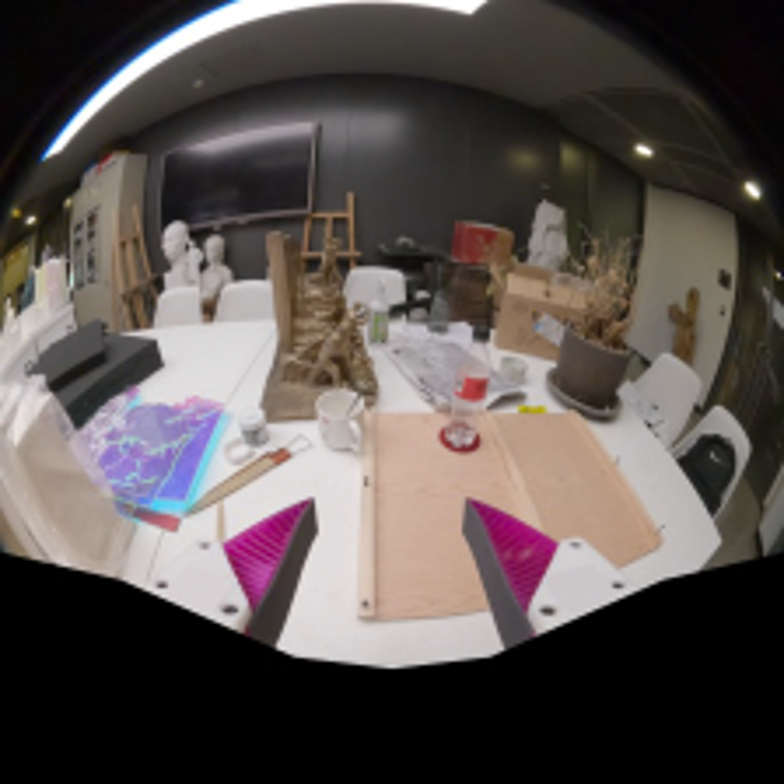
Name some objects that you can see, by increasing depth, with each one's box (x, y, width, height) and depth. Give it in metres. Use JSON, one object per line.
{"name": "clear bottle with red cap", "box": [441, 326, 49, 126], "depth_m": 0.505}
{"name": "small glass jar", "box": [238, 410, 32, 38], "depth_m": 0.538}
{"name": "wooden drawing board", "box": [360, 413, 302, 207], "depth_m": 0.540}
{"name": "white mug", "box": [315, 388, 49, 64], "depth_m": 0.602}
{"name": "brown sculpture", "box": [262, 231, 116, 189], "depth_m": 0.659}
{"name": "cardboard box", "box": [494, 266, 90, 94], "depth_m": 0.938}
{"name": "white chair", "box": [214, 280, 59, 42], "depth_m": 1.431}
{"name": "white chair", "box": [154, 287, 49, 42], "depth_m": 1.493}
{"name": "wall-mounted television", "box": [161, 122, 157, 109], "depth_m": 1.745}
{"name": "white chair", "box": [343, 266, 63, 42], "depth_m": 1.820}
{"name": "cardboard box", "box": [452, 220, 62, 46], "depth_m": 1.974}

